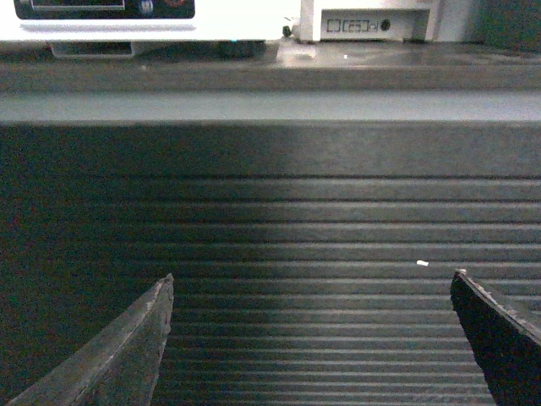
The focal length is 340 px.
Input: Looking at this photo, what's the depth of the panel seen at (304,238)? [millimeters]
Output: 313 millimeters
Input: How much larger is the depth of pixel (253,145) than that of pixel (73,375)? [millimeters]
Output: 204 millimeters
Input: Say how far the panel seen at (304,238) is from the black display strip seen at (127,12). [millimeters]
Output: 230 millimeters
Input: In three-dimensional space, how far apart are pixel (253,145) and pixel (73,375)? [millimeters]
Output: 221 millimeters
Input: Looking at this photo, what's the depth of pixel (224,189)? [millimeters]
Output: 285 millimeters
Input: So how far away from us is the black display strip seen at (127,12) in this picture? [millimeters]
Output: 258 millimeters
Input: What's the distance to pixel (85,139) from the camera position? [millimeters]
Output: 267 millimeters
